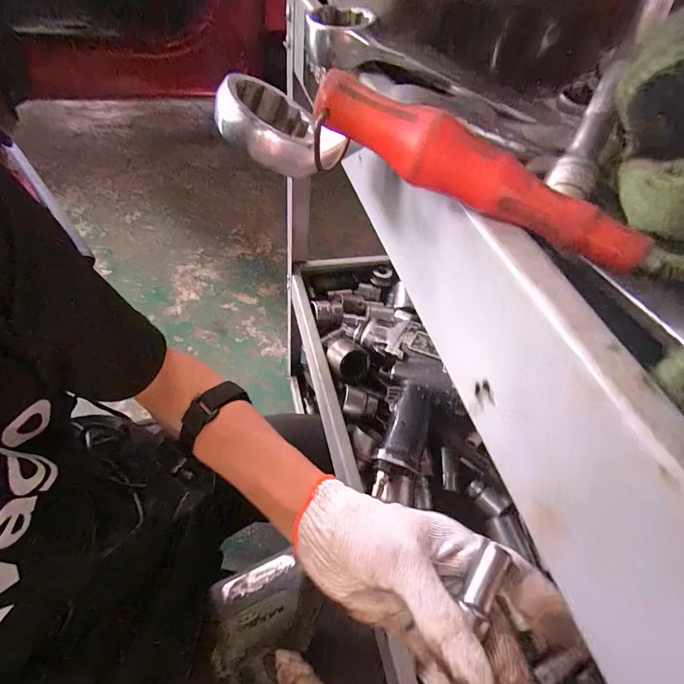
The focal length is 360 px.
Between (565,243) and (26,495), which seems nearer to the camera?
(565,243)

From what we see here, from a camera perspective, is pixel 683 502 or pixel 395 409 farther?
pixel 395 409

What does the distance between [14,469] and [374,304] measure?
1.559 feet

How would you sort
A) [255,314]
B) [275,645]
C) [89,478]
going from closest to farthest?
1. [275,645]
2. [89,478]
3. [255,314]

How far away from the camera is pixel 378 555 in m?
0.197

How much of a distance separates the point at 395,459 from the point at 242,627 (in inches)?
8.55

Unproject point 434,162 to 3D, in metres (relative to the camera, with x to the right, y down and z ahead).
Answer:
(0.031, -0.060, 0.121)

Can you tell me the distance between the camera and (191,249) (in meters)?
1.177

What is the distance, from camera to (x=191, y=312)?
105.1 centimetres

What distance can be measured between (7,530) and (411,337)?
0.411 m

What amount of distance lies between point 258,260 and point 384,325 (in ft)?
2.672

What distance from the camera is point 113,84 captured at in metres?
0.999

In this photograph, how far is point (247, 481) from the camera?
0.917 feet

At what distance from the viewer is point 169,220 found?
1254 millimetres

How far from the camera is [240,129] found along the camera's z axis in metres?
0.157

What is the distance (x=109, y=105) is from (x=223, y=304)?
1141 millimetres

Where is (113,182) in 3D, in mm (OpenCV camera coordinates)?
(-878, -612, 1337)

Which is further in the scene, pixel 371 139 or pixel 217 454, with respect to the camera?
pixel 217 454

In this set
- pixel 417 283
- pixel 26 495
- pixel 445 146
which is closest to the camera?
pixel 445 146

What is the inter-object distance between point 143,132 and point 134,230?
22.90 inches

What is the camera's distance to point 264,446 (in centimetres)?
28.2

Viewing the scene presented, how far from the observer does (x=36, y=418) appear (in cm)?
26.3

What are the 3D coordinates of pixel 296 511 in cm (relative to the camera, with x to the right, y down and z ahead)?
(-3.2, 11.6, 24.3)
